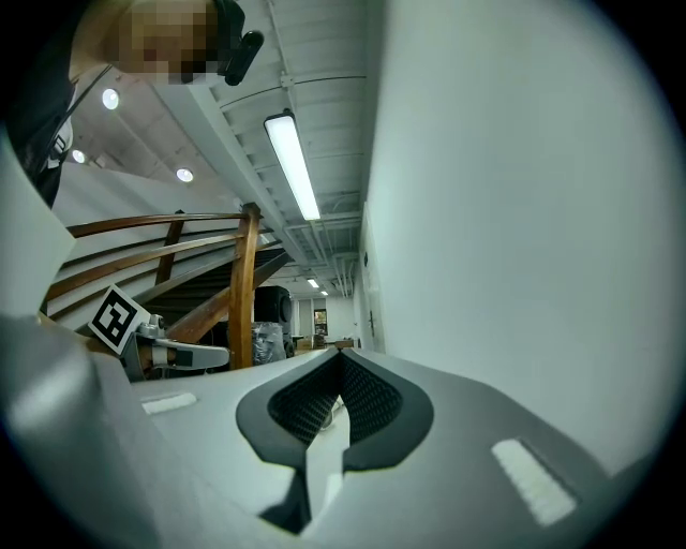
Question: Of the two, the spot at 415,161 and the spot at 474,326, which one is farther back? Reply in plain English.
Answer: Between the spot at 415,161 and the spot at 474,326, the more distant from the lens is the spot at 415,161.

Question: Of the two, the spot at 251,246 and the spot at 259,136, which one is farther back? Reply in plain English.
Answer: Between the spot at 251,246 and the spot at 259,136, the more distant from the lens is the spot at 251,246.

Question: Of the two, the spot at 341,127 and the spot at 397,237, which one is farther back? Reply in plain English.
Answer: Between the spot at 341,127 and the spot at 397,237, the more distant from the lens is the spot at 341,127.

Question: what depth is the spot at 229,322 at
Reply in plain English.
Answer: The spot at 229,322 lies at roughly 123.0 cm from the camera.

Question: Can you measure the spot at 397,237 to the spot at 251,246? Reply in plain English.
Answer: The Euclidean distance from the spot at 397,237 to the spot at 251,246 measures 136.7 cm.

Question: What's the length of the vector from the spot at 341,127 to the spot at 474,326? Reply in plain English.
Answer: The Euclidean distance from the spot at 341,127 to the spot at 474,326 measures 158.0 cm.

